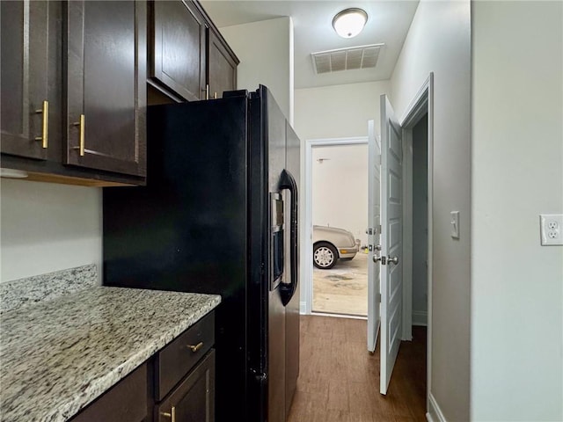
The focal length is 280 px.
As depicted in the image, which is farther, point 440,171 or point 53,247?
point 440,171

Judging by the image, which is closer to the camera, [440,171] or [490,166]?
[490,166]

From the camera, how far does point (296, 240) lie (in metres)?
1.64

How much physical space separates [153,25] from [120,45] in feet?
1.23

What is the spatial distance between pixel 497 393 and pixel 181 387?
4.14 ft

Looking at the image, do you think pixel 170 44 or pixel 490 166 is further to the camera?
pixel 170 44

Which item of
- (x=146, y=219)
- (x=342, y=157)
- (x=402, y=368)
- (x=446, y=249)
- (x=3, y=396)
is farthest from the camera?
(x=342, y=157)

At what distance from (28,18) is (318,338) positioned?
2.77 meters

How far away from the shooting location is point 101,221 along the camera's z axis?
1319 mm

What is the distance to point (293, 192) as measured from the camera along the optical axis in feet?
4.92

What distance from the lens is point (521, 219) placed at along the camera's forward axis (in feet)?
3.73

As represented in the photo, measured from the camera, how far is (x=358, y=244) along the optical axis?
21.2ft

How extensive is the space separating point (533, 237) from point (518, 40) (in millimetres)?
806

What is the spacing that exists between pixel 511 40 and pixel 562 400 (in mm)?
1473

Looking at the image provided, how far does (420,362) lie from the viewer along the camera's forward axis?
7.52 ft

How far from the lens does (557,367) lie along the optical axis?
44.4 inches

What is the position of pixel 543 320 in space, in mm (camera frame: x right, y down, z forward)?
(1062, 444, 1133)

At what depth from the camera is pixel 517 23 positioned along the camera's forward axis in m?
1.14

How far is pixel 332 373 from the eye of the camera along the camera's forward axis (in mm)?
2119

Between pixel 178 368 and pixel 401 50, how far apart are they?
291 centimetres

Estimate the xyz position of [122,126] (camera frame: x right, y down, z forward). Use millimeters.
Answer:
(-572, -306, 1006)

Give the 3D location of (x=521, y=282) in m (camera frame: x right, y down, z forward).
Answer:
(0.98, 0.29, 1.14)

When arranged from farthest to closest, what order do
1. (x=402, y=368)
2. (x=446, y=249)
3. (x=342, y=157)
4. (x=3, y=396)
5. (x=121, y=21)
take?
(x=342, y=157) > (x=402, y=368) > (x=446, y=249) > (x=121, y=21) > (x=3, y=396)
